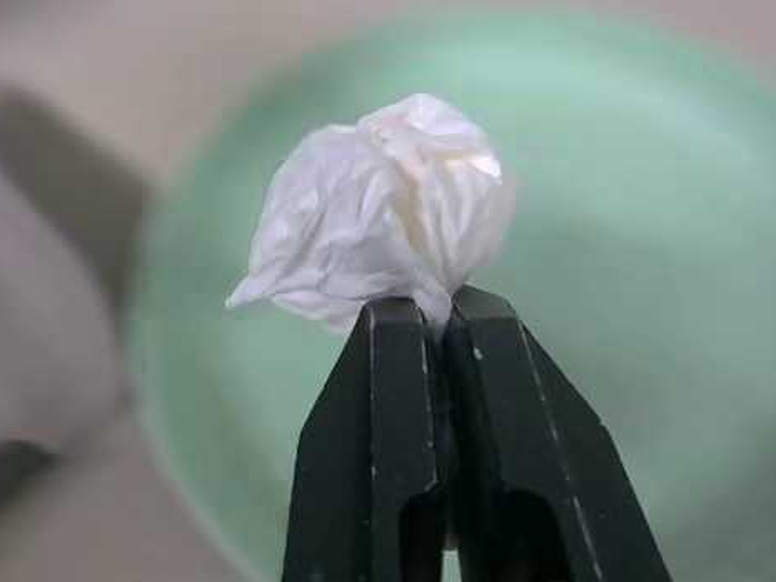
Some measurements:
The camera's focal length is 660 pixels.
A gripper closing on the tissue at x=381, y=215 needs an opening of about 4 centimetres.
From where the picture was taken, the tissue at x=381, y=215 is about 9 centimetres away.
